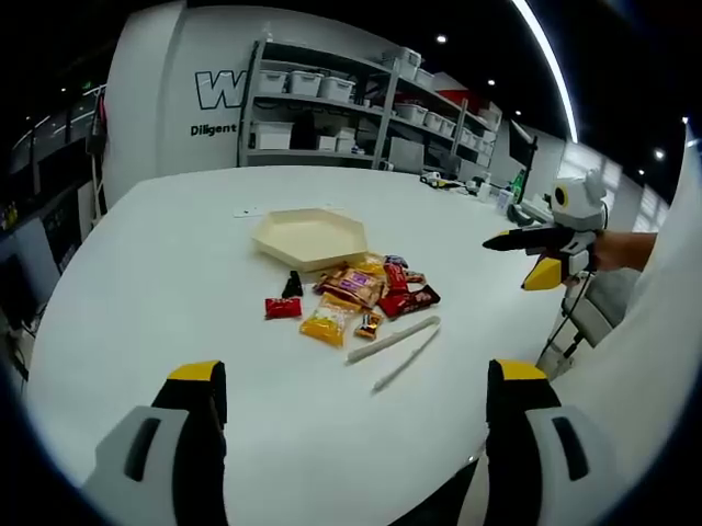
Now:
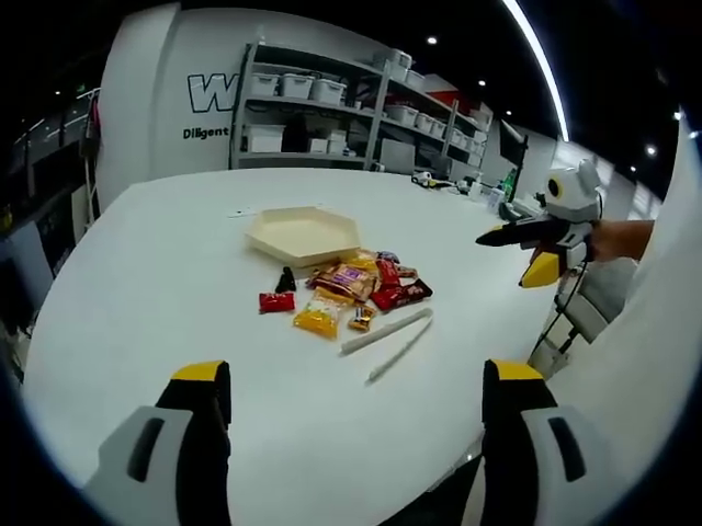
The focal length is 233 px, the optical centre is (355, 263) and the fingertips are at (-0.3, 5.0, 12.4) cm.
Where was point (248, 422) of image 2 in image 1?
[250, 424]
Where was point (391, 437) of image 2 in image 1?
[394, 446]
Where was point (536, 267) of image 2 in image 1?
[539, 272]
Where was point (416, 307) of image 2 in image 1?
[423, 314]
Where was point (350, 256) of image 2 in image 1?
[358, 261]
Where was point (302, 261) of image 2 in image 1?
[309, 265]
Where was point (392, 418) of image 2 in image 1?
[396, 426]
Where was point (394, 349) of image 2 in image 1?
[401, 358]
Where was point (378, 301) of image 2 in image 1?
[386, 308]
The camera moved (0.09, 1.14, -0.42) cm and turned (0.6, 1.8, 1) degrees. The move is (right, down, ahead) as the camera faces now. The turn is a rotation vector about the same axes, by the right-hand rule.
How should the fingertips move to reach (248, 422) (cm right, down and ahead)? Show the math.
In image 1: (250, 424)
Lens distortion: too large to triangulate
Depth by eye: about 14.8 cm
Right of the camera: about -9.1 cm
Down from the camera: about 13.6 cm
From the fingertips = (right, down, depth) - fingertips = (-9.1, 13.6, 14.8) - (-0.3, 5.0, 12.4) = (-8.8, 8.6, 2.4) cm
Between the fingers? no
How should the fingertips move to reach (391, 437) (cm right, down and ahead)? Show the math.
In image 1: (394, 446)
Lens distortion: too large to triangulate
Depth by eye: about 16.1 cm
Right of the camera: about 3.1 cm
Down from the camera: about 15.5 cm
From the fingertips = (right, down, depth) - fingertips = (3.1, 15.5, 16.1) - (-0.3, 5.0, 12.4) = (3.4, 10.5, 3.7) cm
Between the fingers? no
